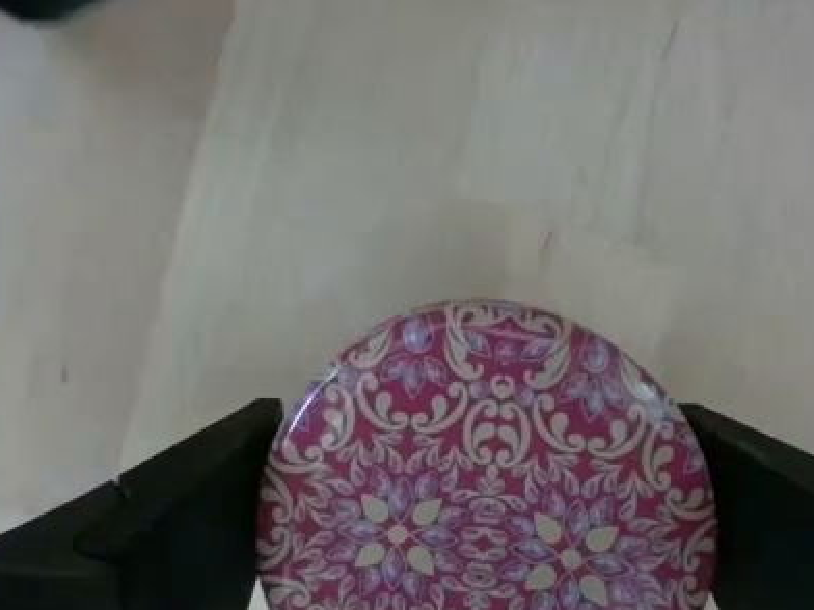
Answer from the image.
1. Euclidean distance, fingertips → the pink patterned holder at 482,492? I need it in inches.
Around 1.0in to the pink patterned holder at 482,492.
